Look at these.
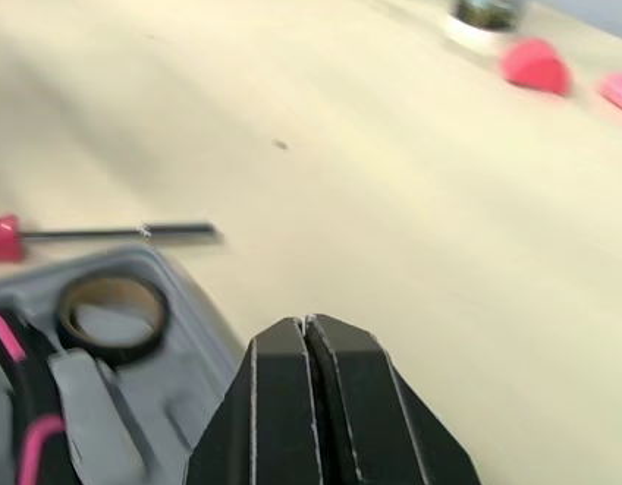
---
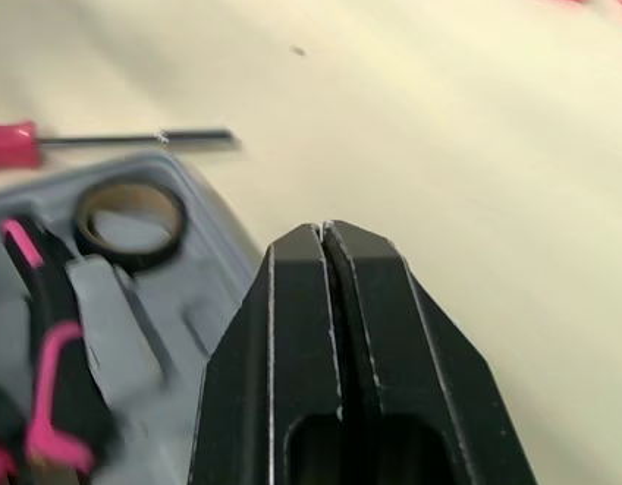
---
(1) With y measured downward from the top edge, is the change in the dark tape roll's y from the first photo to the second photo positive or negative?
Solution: negative
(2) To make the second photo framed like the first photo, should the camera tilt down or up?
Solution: up
